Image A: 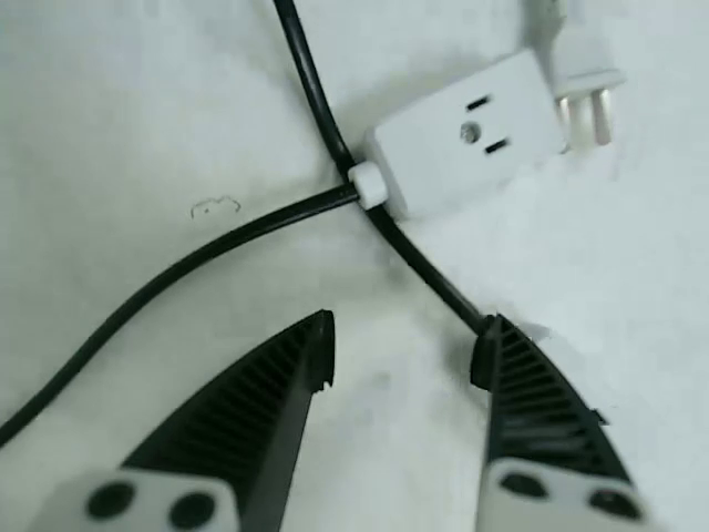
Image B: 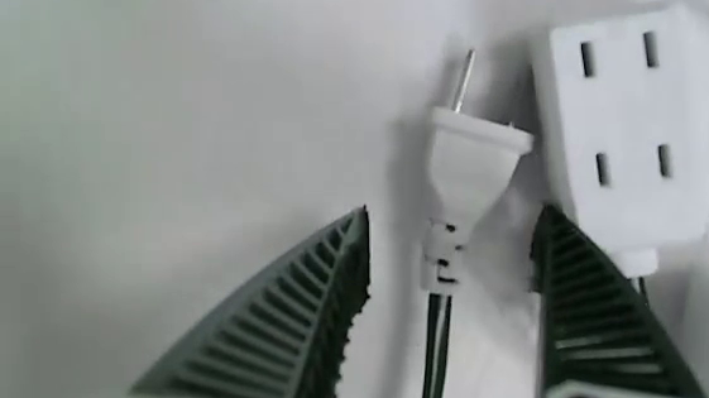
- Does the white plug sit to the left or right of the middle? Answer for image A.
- right
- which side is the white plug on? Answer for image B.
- right
